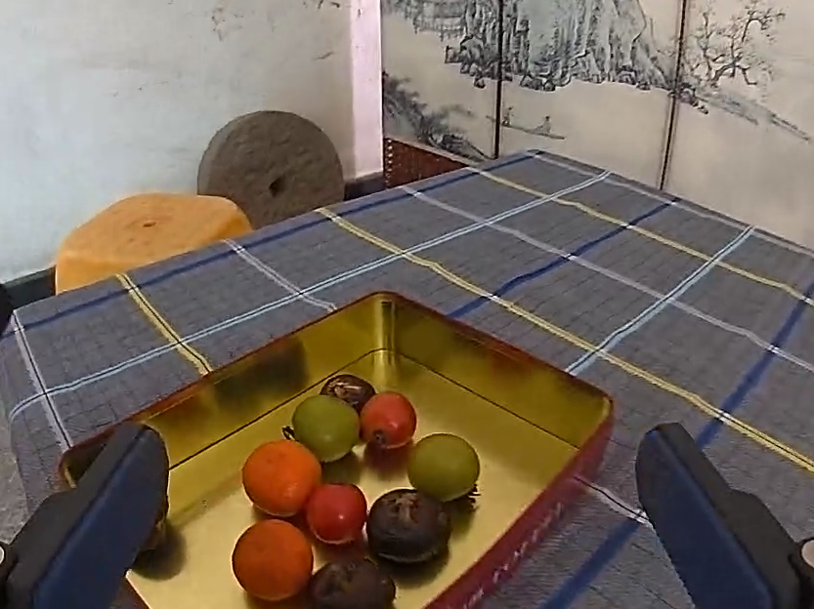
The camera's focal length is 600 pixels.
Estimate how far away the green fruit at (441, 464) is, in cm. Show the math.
Physical size ≈ 3.7 cm
Edges: (411, 449), (476, 482)
Size in pixels = sqrt((476 - 411)^2 + (482 - 449)^2) = 73 px
Distance from the camera = focal length * physical size / size in pixels = 600 * 3.7 / 73 = 30.4 cm
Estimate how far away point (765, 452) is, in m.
0.312
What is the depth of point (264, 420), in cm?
34.9
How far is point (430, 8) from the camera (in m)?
1.596
